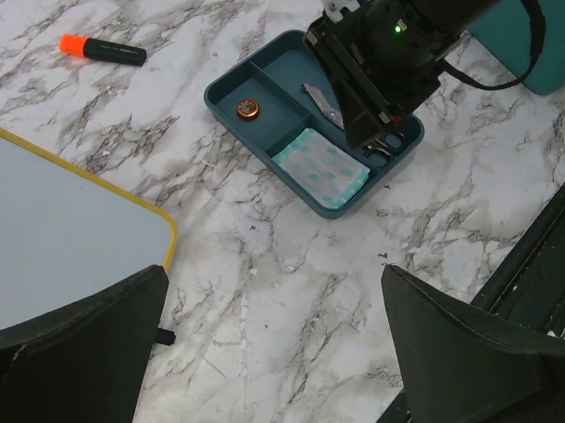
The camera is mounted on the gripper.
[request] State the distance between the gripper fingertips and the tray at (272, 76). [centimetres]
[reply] 36.8 cm.
